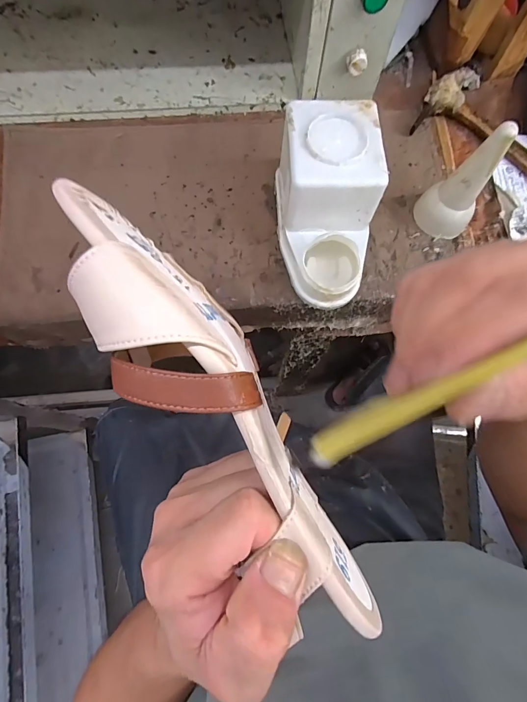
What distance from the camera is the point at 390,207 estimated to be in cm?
49.7

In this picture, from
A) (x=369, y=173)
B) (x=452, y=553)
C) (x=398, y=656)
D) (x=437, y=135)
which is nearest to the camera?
(x=398, y=656)

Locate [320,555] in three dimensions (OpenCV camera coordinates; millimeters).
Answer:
(22, 79, 144)

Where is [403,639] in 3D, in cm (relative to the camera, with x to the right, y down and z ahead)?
(9.6, 19.8, 25.4)

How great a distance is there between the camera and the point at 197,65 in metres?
0.549

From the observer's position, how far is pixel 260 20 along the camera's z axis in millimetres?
579

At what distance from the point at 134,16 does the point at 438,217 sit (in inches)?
21.96

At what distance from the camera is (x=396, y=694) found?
22.2cm

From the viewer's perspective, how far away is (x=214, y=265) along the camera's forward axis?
0.467 metres

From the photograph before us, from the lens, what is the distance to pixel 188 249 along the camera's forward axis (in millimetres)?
471

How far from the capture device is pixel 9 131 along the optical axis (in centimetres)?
51.0

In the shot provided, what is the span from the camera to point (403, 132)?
535 mm

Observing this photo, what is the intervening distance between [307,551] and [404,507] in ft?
1.345

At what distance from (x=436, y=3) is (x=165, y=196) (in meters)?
0.496

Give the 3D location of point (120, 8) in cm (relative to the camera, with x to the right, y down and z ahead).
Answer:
(-22.4, -53.6, 57.9)

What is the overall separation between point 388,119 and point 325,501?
550 millimetres

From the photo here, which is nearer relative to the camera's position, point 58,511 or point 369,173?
point 369,173

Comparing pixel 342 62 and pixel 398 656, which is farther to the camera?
pixel 342 62

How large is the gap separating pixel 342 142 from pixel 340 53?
190mm

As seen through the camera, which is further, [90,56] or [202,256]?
[90,56]

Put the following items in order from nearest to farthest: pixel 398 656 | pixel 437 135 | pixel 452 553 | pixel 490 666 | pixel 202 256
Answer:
pixel 490 666 → pixel 398 656 → pixel 452 553 → pixel 202 256 → pixel 437 135

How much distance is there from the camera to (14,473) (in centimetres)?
61.5

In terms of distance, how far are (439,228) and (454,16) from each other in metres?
0.316
